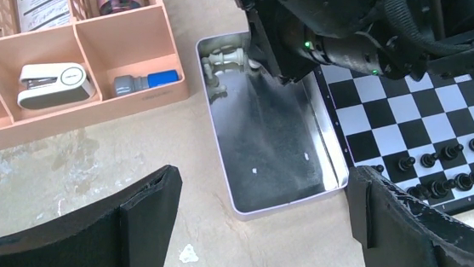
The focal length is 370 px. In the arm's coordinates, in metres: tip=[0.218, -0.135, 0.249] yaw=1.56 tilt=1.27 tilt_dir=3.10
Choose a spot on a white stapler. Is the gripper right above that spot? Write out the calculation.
White stapler: at (58, 84)
Where the gripper would land: (255, 238)
Gap right in the image ≈ -0.193 m
Gap up in the image ≈ 0.129 m
Image right, in the arm's axes = (cos(yaw), sin(yaw)) = (cos(1.56), sin(1.56)) = (0.011, 1.000)
Image up, in the arm's axes = (-sin(yaw), cos(yaw)) = (-1.000, 0.011)
Move = gap right * image right + gap up * image up = -0.193 * (0.011, 1.000) + 0.129 * (-1.000, 0.011) = (-0.131, -0.192) m
New position = tip + move = (0.218, -0.135) + (-0.131, -0.192) = (0.087, -0.327) m
Length of the move = sqrt((-0.131)^2 + (-0.192)^2) = 0.232 m
Lined up (within 0.02 m)? 0.232 >= 0.02, so no
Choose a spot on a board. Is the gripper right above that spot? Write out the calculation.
Board: at (403, 117)
Where the gripper would land: (255, 238)
Gap right in the image ≈ 0.164 m
Gap up in the image ≈ 0.132 m
Image right, in the arm's axes = (cos(yaw), sin(yaw)) = (cos(1.56), sin(1.56)) = (0.011, 1.000)
Image up, in the arm's axes = (-sin(yaw), cos(yaw)) = (-1.000, 0.011)
Move = gap right * image right + gap up * image up = 0.164 * (0.011, 1.000) + 0.132 * (-1.000, 0.011) = (-0.130, 0.165) m
New position = tip + move = (0.218, -0.135) + (-0.130, 0.165) = (0.088, 0.030) m
Length of the move = sqrt((-0.130)^2 + 0.165^2) = 0.210 m
Lined up (within 0.02 m)? 0.210 >= 0.02, so no
